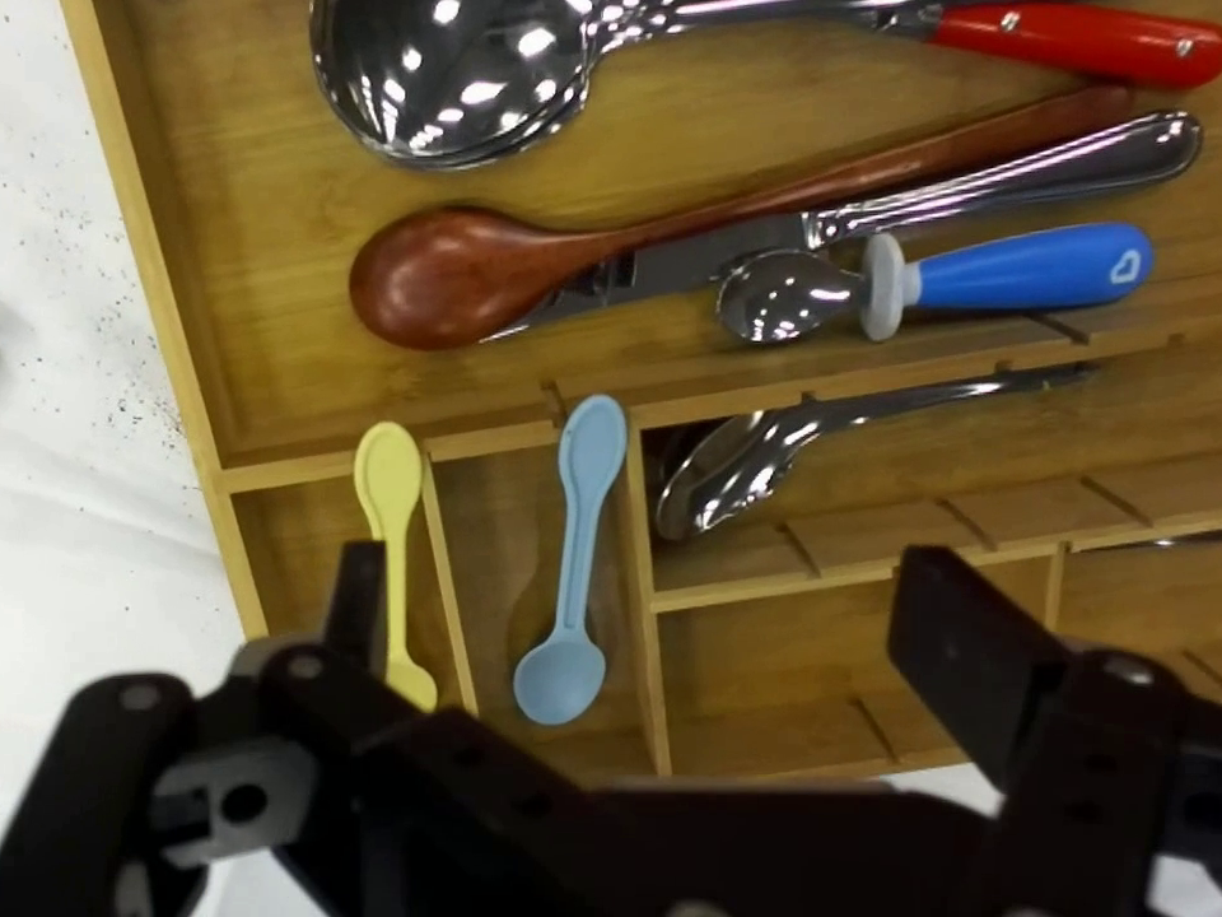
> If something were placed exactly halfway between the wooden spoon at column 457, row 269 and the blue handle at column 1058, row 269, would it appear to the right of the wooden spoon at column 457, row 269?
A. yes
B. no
A. yes
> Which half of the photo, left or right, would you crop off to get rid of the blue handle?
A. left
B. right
B. right
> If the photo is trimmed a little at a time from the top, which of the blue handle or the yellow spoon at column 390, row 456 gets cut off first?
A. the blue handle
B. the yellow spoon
A. the blue handle
